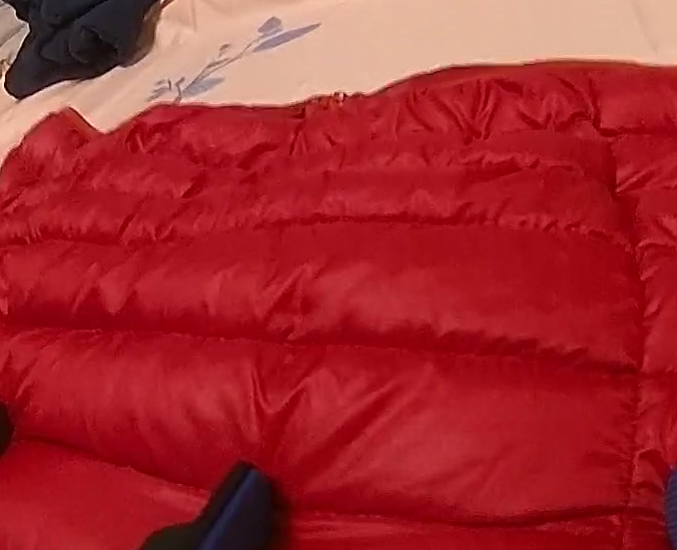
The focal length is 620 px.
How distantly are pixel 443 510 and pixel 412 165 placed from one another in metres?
0.094

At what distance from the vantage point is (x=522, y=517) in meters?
0.093

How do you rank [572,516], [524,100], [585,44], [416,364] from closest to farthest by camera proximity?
1. [572,516]
2. [416,364]
3. [524,100]
4. [585,44]

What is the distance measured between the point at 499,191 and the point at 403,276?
35 millimetres

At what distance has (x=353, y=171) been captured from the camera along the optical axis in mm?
166

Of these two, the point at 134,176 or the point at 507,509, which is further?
the point at 134,176

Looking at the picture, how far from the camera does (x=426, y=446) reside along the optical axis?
4.00 inches

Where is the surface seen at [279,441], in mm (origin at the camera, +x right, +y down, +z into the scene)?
(-12, 30, 111)

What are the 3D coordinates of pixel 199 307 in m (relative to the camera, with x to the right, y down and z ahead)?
(-0.031, 0.007, 0.136)

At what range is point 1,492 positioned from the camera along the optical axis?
0.429ft

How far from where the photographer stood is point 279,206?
157 millimetres

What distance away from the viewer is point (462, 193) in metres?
0.141

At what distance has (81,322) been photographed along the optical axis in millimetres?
152

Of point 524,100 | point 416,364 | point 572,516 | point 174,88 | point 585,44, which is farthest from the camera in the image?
point 174,88

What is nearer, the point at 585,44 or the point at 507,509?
the point at 507,509

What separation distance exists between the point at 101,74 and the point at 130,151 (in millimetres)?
562

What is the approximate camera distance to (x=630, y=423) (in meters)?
0.096

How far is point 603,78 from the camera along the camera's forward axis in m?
0.196

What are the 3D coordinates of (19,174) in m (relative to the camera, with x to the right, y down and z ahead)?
(-0.177, -0.055, 0.302)

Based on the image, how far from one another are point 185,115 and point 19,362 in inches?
4.95

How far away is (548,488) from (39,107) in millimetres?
770

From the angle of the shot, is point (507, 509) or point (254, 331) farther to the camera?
point (254, 331)

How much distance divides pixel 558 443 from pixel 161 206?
0.423 ft
